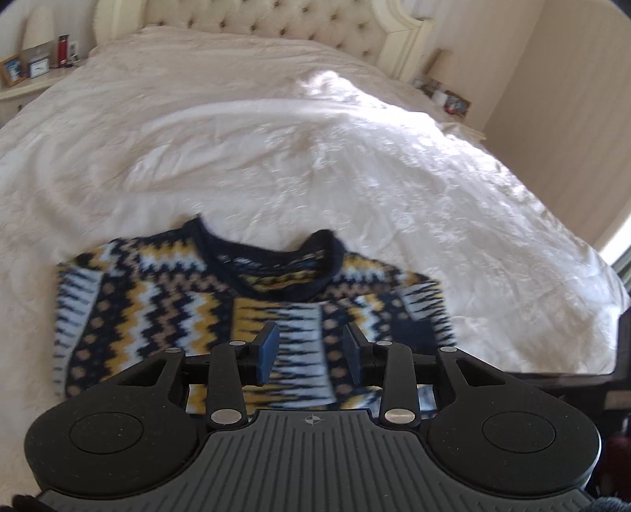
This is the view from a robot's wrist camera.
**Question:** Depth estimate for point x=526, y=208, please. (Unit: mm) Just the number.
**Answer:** 718

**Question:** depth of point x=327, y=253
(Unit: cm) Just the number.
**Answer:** 35.2

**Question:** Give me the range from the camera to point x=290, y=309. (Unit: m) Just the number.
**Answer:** 0.289

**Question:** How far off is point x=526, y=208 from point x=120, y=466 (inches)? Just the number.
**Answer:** 39.2

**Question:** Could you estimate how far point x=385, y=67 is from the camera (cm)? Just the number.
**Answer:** 145.2

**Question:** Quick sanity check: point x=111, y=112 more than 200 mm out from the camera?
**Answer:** Yes.

